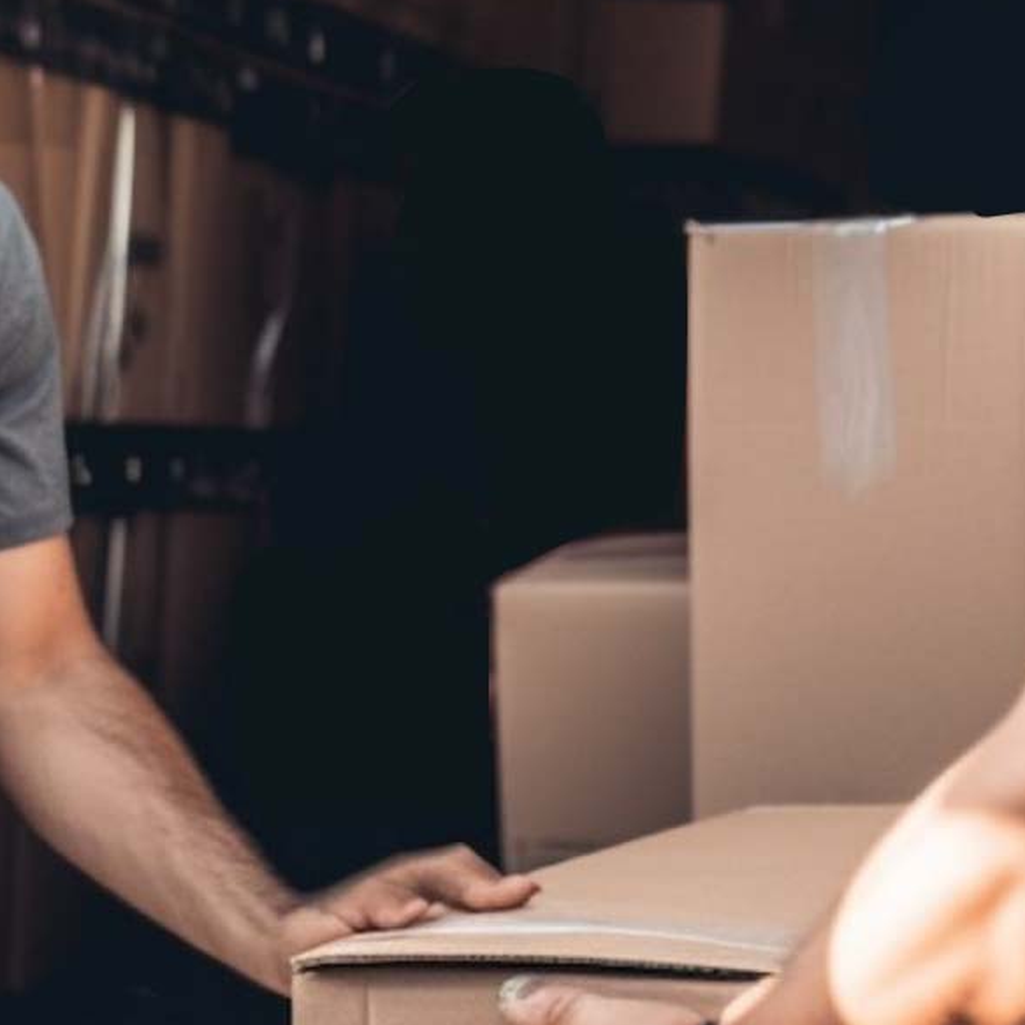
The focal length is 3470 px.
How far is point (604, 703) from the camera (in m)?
3.352
